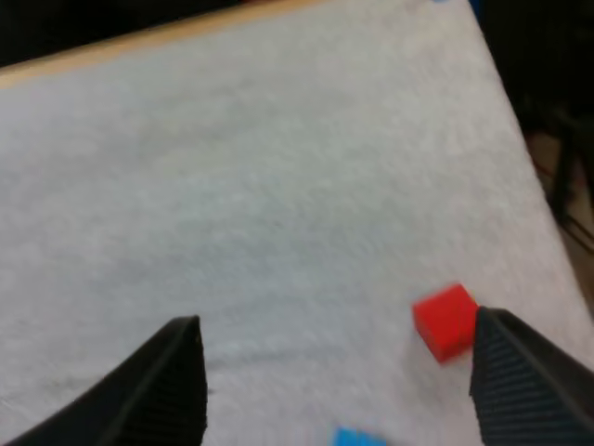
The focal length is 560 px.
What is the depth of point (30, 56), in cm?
83.7
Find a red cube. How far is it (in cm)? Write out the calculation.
Pixel: (445, 321)
Opposite edges: (434, 294), (465, 350)
Size in the image = sqrt((465 - 434)^2 + (350 - 294)^2) = 64 px
True size ≈ 4.5 cm
Depth = focal length * true size / size in the image = 560 * 4.5 / 64 = 39.4 cm
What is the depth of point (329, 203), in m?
0.527
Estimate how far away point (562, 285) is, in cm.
43.2
